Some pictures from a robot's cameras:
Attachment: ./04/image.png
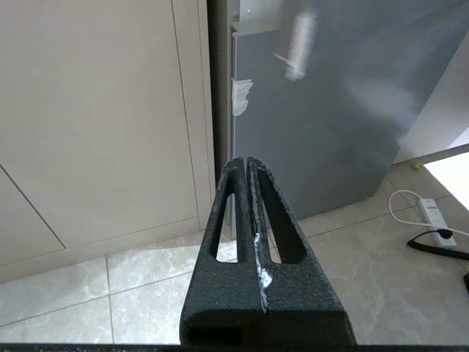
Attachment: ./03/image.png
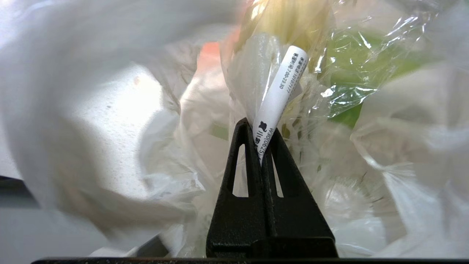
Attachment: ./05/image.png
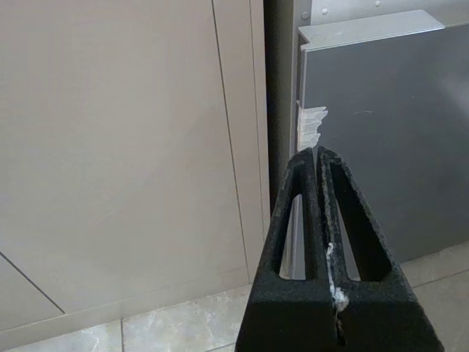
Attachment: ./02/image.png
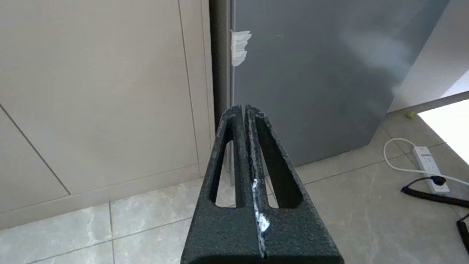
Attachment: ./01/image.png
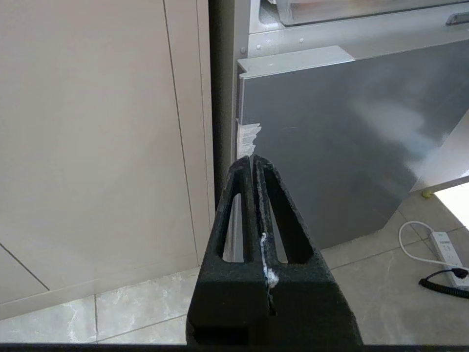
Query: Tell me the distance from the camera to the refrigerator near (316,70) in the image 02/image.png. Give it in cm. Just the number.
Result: 84.8
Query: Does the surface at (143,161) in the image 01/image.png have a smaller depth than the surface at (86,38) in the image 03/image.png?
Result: No.
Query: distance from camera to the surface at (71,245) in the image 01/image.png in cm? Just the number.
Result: 78.6
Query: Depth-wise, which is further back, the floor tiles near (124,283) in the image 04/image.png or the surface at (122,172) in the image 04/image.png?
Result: floor tiles near (124,283) in the image 04/image.png
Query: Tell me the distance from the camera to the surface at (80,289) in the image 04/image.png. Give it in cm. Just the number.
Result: 104.0
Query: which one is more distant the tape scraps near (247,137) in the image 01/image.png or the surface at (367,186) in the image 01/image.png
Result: surface at (367,186) in the image 01/image.png
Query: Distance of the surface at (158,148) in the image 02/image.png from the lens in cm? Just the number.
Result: 99.4
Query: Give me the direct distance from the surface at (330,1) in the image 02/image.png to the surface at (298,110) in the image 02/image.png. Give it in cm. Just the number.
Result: 34.7
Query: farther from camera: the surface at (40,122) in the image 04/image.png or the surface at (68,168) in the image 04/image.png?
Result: surface at (68,168) in the image 04/image.png
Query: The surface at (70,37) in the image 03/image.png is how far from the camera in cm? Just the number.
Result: 51.0
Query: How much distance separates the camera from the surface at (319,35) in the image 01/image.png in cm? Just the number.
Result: 57.3
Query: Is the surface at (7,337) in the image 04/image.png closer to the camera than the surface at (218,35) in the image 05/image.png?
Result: No.
